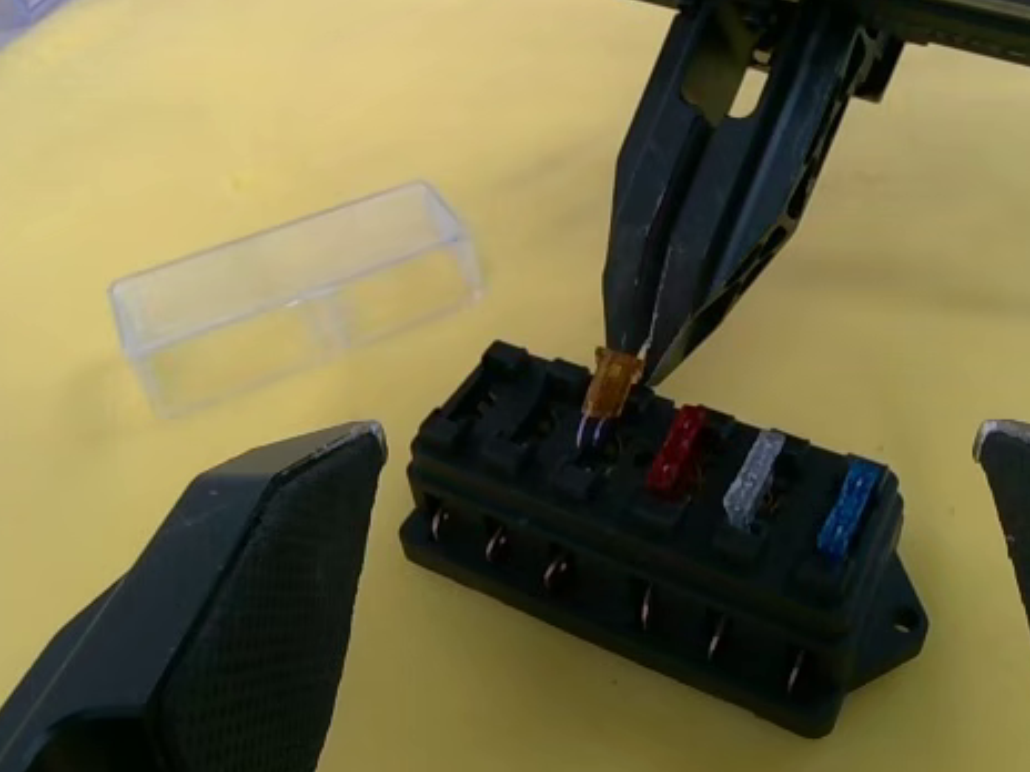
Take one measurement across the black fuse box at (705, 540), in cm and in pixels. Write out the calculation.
Physical size ≈ 10.8 cm
Edges: (429, 418), (924, 637)
Size in the image = sqrt((924 - 429)^2 + (637 - 418)^2) = 541 px
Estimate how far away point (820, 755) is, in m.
0.16
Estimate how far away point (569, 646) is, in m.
0.18
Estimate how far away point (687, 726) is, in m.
0.17
